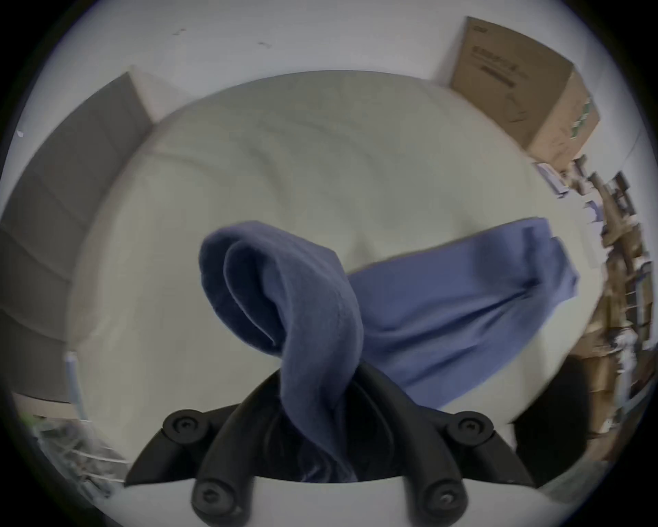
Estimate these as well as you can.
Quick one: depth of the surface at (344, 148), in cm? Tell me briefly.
From the viewpoint of this photo, the surface at (344, 148) is 28.9 cm away.
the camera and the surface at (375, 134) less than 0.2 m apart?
no
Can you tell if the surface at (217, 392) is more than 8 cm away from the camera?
yes
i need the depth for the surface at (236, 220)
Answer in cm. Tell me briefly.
The surface at (236, 220) appears at a camera distance of 23.3 cm.
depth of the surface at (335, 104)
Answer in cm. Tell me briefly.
In camera coordinates, the surface at (335, 104) has a depth of 37.4 cm.
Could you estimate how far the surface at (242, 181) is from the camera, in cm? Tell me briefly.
From where the picture was taken, the surface at (242, 181) is about 26.1 cm away.
